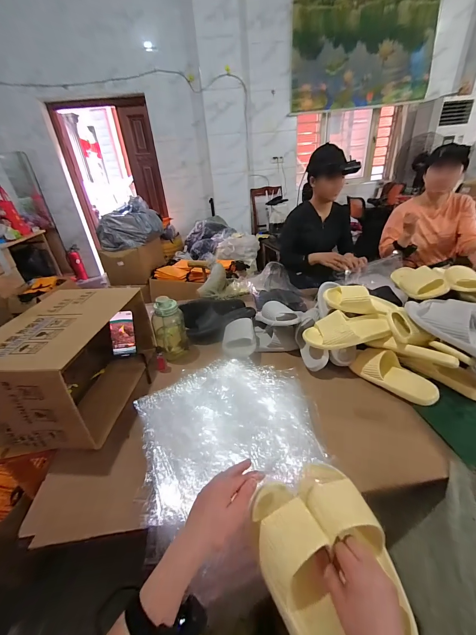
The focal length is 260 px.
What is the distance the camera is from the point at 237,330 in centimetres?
90.3

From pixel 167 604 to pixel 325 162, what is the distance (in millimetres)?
1577

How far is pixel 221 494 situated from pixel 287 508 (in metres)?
0.11

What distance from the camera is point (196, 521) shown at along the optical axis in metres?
0.36

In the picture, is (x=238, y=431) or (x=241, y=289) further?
(x=241, y=289)

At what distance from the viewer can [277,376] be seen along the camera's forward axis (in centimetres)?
76.9

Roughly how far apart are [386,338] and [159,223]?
246.4 cm

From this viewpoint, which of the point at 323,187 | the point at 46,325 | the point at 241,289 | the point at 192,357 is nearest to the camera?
the point at 46,325

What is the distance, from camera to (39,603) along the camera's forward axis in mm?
887

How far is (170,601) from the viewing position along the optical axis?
316 millimetres

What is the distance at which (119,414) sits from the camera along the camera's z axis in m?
0.68

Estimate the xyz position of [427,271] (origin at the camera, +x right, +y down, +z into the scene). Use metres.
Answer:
(0.717, -0.173, 0.977)

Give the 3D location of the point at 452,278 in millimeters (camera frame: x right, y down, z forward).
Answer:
(764, -138, 919)

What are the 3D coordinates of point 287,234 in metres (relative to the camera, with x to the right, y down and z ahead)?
(0.276, -0.461, 1.431)

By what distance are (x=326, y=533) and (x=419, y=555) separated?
28.6 cm

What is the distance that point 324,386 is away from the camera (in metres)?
0.80

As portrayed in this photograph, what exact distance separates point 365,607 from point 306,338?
1.848 ft

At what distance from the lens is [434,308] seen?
0.68 metres

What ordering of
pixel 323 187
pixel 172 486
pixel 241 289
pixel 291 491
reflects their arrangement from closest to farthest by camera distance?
pixel 291 491 → pixel 172 486 → pixel 323 187 → pixel 241 289

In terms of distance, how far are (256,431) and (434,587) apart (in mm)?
405

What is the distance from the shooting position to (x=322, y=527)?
0.39m

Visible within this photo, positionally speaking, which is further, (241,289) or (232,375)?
(241,289)

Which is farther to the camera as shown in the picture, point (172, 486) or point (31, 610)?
point (31, 610)
